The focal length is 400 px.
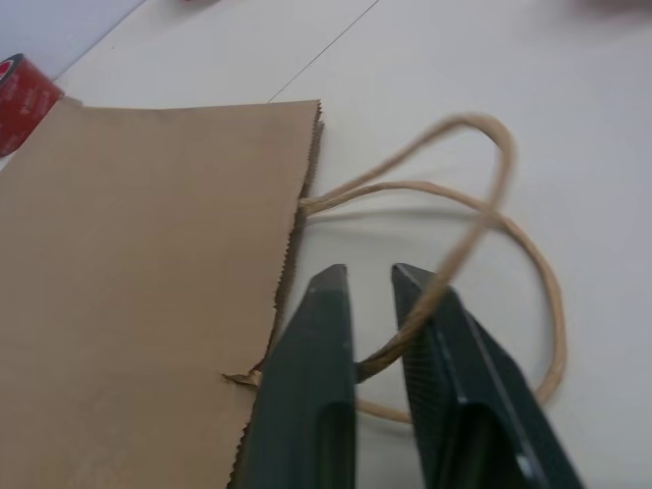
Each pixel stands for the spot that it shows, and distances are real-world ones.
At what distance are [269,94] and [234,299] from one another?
0.153 m

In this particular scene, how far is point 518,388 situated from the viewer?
0.062m

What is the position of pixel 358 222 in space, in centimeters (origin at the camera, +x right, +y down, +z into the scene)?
(1.1, -0.8, 14.6)

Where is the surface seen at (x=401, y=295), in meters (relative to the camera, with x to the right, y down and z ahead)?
(0.015, 0.011, 0.083)

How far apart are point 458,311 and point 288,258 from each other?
0.086 meters

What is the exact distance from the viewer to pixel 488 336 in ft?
0.220

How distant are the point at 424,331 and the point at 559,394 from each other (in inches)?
2.08

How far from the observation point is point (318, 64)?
24.4 centimetres

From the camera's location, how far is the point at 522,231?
0.393 feet

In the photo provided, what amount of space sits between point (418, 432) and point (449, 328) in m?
0.021

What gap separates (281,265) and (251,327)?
0.026m

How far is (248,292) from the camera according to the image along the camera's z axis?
0.139 metres

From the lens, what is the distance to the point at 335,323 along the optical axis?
6.7 cm

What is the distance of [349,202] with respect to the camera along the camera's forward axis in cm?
15.3

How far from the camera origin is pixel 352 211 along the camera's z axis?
150 millimetres

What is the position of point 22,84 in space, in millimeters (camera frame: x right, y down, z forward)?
(-298, -156, 387)

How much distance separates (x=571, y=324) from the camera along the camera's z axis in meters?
0.104

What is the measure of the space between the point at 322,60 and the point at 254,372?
198 millimetres
